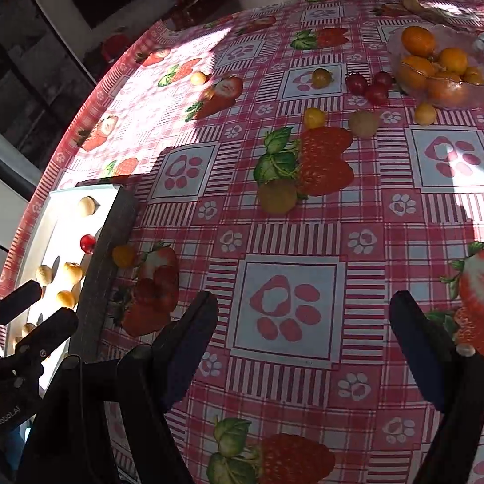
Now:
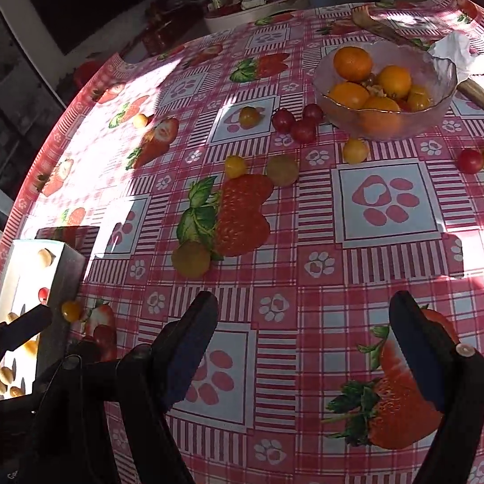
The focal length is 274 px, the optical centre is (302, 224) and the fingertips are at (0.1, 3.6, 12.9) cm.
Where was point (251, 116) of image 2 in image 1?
[324, 77]
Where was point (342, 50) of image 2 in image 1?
[409, 29]
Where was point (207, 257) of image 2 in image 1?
[294, 194]
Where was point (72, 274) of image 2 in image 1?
[126, 218]
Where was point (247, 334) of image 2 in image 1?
[336, 266]
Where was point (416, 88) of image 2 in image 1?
[471, 69]
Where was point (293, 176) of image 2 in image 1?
[372, 130]
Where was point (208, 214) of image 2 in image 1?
[287, 158]
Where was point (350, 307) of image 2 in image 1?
[431, 242]
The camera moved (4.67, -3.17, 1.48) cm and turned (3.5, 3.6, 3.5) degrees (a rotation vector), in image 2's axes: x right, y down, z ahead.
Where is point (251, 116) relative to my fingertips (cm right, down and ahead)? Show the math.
Same point in image 1: (324, 77)
Lens distortion: too large to triangulate
Depth by eye ≈ 24.7 cm
Right of the camera ≈ -4.9 cm
Down from the camera ≈ -10.4 cm
Offset = (right, down, depth) − fingertips = (-4.9, -10.4, 24.7) − (0.1, 3.6, 12.9) = (-5.0, -14.0, 11.8) cm
Is that point where the fingertips would close? no
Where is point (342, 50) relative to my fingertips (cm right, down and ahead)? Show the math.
Same point in image 1: (409, 29)
Lens distortion: too large to triangulate
Depth by eye ≈ 21.1 cm
Right of the camera ≈ 3.6 cm
Down from the camera ≈ -15.8 cm
Offset = (right, down, depth) − fingertips = (3.6, -15.8, 21.1) − (0.1, 3.6, 12.9) = (3.5, -19.4, 8.2) cm
Is that point where the fingertips would close? no
